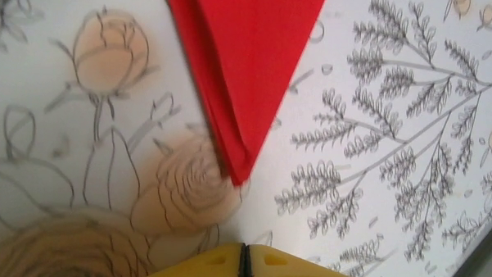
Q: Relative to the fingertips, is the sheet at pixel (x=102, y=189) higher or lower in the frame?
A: The sheet at pixel (x=102, y=189) is higher in the frame.
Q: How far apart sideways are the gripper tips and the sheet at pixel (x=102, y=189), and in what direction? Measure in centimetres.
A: 3.5 centimetres to the left, roughly.
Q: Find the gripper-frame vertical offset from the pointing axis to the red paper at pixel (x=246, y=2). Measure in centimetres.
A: Go 6.8 centimetres up.
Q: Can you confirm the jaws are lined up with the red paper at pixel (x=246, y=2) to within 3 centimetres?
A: no
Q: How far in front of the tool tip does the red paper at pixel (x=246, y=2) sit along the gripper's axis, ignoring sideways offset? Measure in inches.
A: 0.8 inches.
